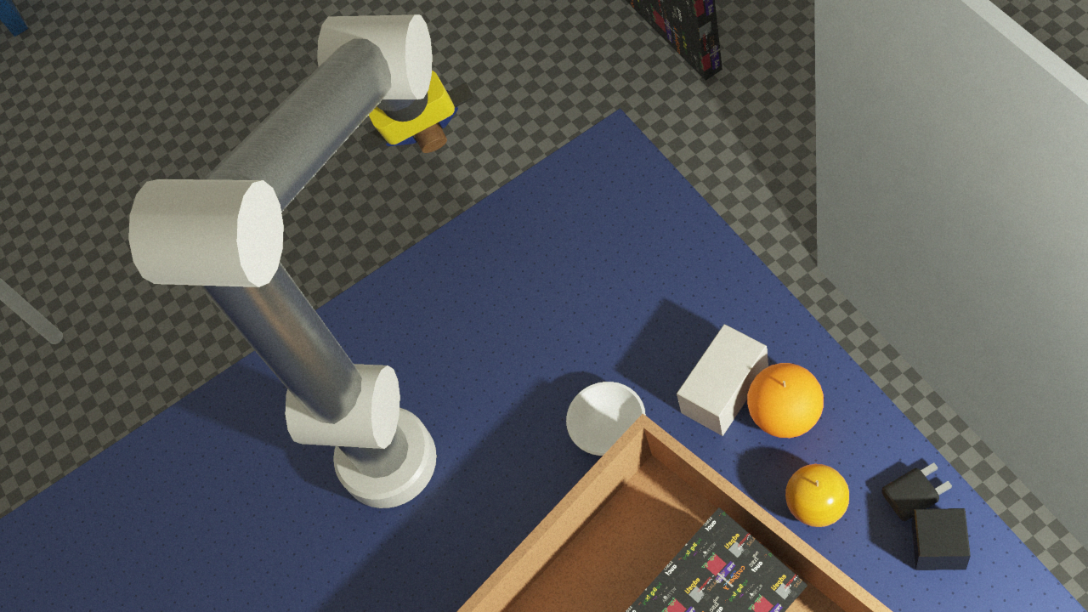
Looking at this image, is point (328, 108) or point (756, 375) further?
point (756, 375)

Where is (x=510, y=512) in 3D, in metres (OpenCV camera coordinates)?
(-0.034, 0.211, 1.330)

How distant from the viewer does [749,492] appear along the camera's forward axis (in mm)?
1293

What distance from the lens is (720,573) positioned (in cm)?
118.1

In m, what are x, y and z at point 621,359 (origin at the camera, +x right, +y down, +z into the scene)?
(0.083, 0.057, 1.388)

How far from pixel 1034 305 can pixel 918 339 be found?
0.412 metres

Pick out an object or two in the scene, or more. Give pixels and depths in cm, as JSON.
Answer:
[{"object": "cylinder", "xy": [431, 138], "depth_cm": 145.5}, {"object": "box", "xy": [722, 379], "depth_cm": 130.0}]

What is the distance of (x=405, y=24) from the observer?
46.91 inches

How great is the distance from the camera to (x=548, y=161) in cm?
152.6

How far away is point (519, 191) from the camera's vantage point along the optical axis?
4.967 ft

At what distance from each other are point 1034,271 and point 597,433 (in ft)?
1.939

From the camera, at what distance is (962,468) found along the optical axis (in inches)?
79.27

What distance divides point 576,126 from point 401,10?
495 mm

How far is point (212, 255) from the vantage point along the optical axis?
93.7cm

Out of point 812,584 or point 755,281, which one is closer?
point 812,584

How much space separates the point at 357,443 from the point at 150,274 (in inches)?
12.79

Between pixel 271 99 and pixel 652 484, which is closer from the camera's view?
pixel 652 484

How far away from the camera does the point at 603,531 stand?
1.299 m
